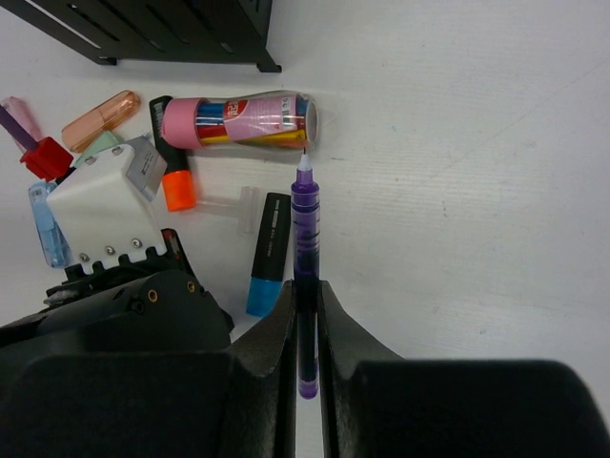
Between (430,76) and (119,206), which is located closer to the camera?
(119,206)

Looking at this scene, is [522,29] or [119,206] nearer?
[119,206]

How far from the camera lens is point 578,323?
0.920 feet

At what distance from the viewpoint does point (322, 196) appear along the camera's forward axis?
0.320 m

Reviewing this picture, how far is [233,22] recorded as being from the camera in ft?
0.826

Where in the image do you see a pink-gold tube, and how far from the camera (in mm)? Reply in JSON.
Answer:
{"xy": [243, 120], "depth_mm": 289}

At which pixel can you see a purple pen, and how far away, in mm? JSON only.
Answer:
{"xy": [305, 219], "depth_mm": 123}

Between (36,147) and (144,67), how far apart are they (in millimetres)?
173

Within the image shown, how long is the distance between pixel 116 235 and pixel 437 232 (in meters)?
0.231

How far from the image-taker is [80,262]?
236 millimetres

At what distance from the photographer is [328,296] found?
123mm

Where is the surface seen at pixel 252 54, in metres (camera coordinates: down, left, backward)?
(-0.144, 0.048, -0.298)

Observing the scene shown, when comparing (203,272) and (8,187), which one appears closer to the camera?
(203,272)

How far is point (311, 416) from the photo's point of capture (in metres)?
0.318

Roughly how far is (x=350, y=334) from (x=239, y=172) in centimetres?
26.7

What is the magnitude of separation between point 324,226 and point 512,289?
15.6cm

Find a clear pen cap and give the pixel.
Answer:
[230,202]

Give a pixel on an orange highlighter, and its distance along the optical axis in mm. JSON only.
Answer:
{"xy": [176, 186], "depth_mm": 330}

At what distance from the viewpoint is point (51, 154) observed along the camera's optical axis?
22.1 cm

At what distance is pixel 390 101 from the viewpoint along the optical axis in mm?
310

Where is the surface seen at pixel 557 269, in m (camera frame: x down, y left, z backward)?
(0.027, -0.187, -0.284)
